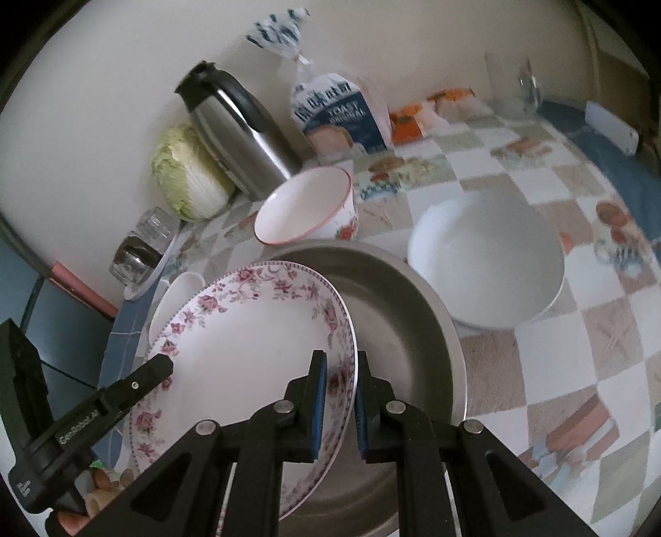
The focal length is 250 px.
[request] What's the camera depth reading for the surface at (491, 139)? (Unit: centimetres) Reply in plain English.
[reply] It's about 26.8 cm away.
[request] What's the camera depth reading for the surface at (506, 284)? (Unit: centimetres) Reply in plain English.
[reply] It's about 15.4 cm away.
[request] What's the camera depth reading for the surface at (416, 113)? (Unit: centimetres) Reply in plain English.
[reply] It's about 30.4 cm away.
[request] What's the camera depth reading for the surface at (427, 396)? (Unit: centimetres) Reply in plain English.
[reply] It's about 13.6 cm away.
